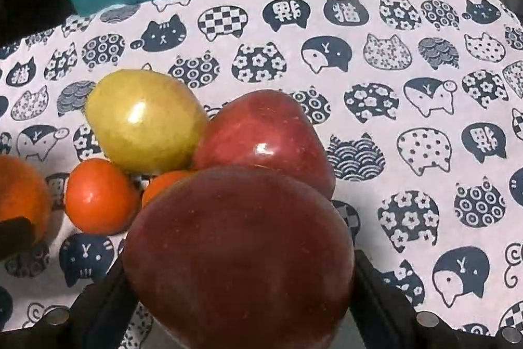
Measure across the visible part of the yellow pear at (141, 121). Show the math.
True span ≈ 5.9 cm
Edges: (121, 169), (163, 74)
Span in pixels = √((163 − 121)² + (169 − 74)²) = 104 px
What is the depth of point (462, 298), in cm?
14.3
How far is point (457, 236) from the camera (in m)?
0.16
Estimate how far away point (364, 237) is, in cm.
17.2
